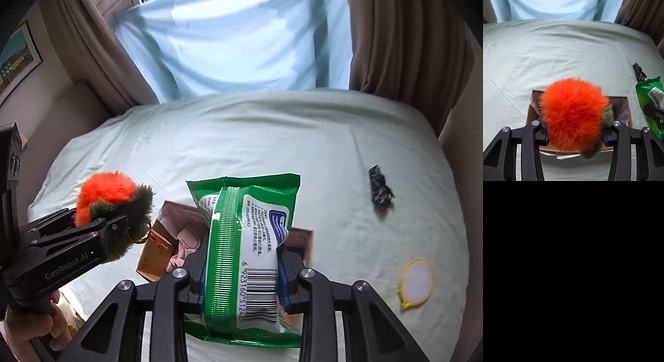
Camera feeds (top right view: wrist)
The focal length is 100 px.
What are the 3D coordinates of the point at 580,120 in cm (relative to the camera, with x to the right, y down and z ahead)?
(0.5, 2.3, 7.6)

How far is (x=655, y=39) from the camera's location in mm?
643

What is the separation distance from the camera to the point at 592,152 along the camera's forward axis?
9.3cm

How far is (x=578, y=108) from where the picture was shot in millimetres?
76

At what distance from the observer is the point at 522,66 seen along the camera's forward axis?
1.296 feet

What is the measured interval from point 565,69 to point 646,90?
320 millimetres

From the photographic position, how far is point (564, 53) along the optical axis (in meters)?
0.44

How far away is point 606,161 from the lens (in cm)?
27.4

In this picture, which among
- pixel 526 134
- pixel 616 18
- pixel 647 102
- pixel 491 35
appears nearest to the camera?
pixel 526 134

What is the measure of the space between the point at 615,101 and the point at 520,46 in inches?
19.46

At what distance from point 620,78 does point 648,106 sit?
0.988ft

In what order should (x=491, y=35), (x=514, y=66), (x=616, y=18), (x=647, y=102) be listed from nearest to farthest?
(x=647, y=102), (x=514, y=66), (x=491, y=35), (x=616, y=18)

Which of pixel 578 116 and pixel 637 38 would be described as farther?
pixel 637 38

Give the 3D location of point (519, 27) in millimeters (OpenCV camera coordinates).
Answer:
(-349, -383, 496)

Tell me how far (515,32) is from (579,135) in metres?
0.66

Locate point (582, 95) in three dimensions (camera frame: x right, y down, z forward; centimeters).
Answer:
(0.7, 0.4, 8.1)

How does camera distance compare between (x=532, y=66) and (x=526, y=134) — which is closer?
(x=526, y=134)

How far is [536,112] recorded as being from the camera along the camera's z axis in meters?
0.29

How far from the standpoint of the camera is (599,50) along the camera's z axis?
0.47m

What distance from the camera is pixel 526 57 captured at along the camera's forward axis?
41.4cm

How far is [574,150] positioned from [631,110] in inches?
14.49

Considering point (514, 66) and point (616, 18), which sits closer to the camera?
point (514, 66)

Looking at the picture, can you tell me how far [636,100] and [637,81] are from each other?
0.11 m
